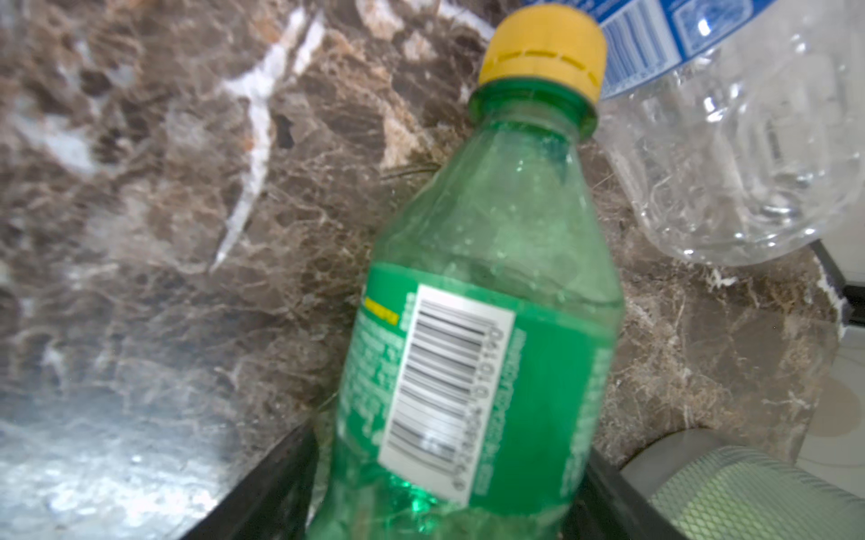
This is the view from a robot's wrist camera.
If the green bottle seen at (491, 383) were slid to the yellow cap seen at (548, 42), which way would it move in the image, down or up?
Up.
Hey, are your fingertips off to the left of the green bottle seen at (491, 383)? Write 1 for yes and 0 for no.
1
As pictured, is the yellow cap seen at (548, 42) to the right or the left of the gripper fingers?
Right.
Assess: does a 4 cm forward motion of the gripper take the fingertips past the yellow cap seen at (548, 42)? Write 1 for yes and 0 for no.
1
